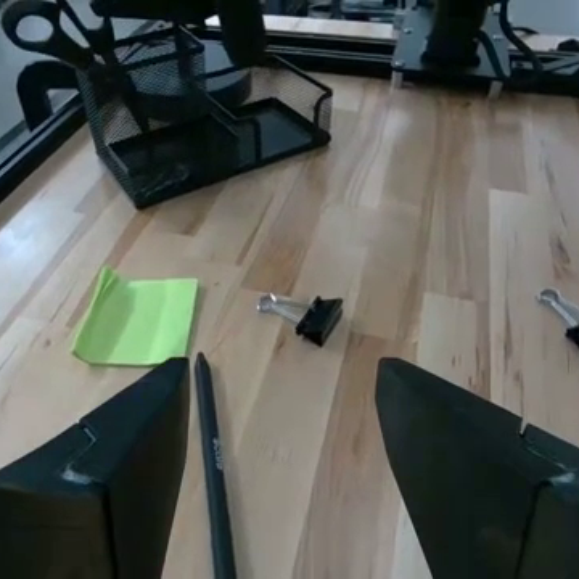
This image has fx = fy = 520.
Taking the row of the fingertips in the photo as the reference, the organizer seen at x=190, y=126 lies above it.
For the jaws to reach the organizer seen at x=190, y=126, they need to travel 64 millimetres left, 36 millimetres up and 420 millimetres forward.
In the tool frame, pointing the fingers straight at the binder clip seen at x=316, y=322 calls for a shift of 35 millimetres right and 79 millimetres down.
